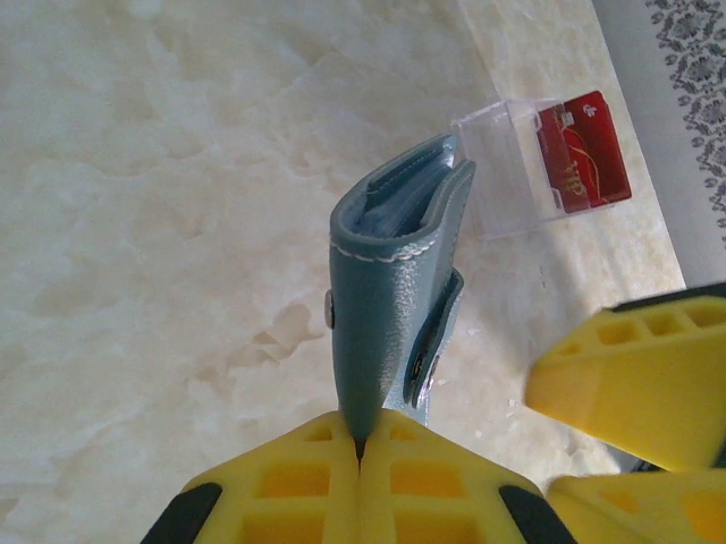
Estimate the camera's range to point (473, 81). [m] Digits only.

0.412

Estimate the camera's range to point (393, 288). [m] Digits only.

0.066

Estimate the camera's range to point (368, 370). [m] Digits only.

0.072

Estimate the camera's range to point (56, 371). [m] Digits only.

0.198

